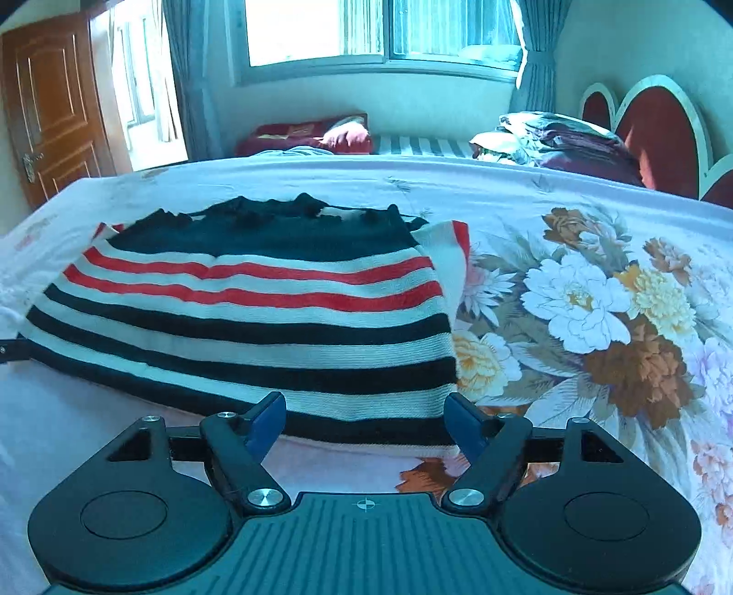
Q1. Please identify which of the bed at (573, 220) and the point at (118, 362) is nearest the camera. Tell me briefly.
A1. The point at (118, 362) is closer to the camera.

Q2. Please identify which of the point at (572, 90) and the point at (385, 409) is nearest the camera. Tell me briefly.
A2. The point at (385, 409) is closer to the camera.

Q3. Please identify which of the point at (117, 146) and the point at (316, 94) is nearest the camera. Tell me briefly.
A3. The point at (316, 94) is closer to the camera.

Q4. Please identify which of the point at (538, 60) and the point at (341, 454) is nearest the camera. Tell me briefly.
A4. The point at (341, 454) is closer to the camera.

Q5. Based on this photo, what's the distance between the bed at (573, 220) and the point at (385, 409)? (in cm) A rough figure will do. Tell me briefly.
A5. ~39 centimeters

